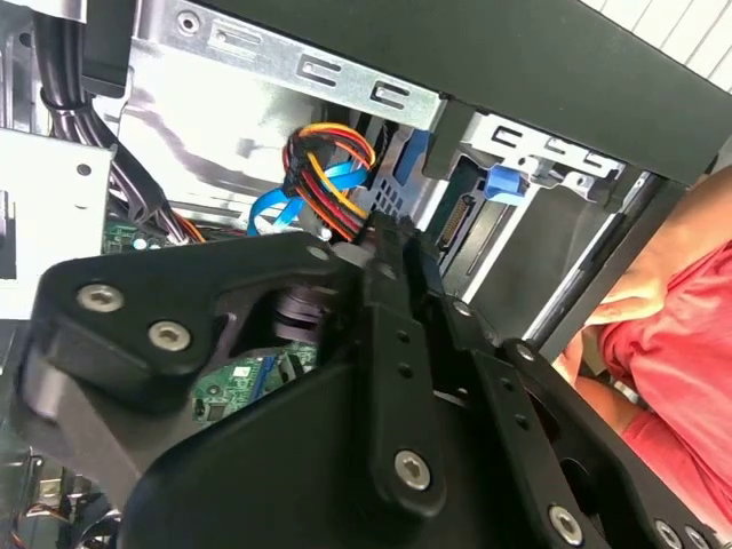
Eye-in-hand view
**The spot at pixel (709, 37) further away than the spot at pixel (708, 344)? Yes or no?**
no

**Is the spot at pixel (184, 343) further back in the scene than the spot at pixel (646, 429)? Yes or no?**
no

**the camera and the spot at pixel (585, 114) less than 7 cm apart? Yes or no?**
no

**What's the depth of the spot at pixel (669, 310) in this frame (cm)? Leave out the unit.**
64.8

